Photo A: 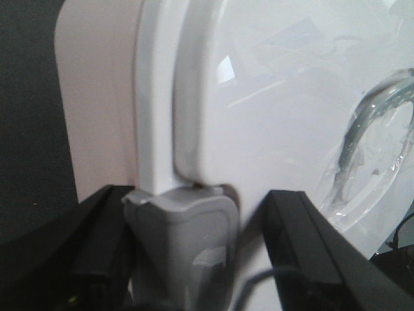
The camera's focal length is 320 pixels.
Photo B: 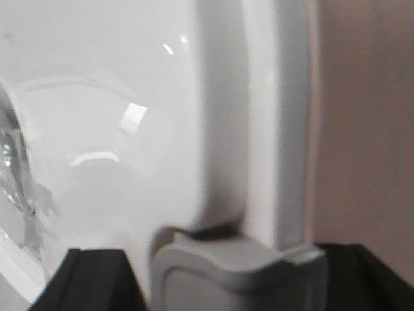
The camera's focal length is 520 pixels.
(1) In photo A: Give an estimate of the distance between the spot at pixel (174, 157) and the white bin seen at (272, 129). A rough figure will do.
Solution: around 0.04 meters
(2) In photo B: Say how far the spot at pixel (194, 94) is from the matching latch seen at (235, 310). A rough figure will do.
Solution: around 0.04 meters
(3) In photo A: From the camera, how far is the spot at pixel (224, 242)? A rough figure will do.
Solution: around 0.10 meters
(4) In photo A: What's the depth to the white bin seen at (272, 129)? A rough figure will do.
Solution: around 0.11 meters
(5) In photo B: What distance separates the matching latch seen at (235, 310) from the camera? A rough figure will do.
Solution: around 0.08 meters
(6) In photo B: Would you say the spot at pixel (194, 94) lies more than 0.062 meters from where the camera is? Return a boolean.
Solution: true
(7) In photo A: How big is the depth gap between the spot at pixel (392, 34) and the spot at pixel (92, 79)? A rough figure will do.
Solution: around 0.04 meters
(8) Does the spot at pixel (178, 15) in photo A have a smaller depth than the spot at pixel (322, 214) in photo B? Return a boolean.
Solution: true
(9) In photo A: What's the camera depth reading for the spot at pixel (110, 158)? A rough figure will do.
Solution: around 0.10 meters
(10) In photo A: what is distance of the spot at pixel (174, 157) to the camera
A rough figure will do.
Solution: around 0.09 meters
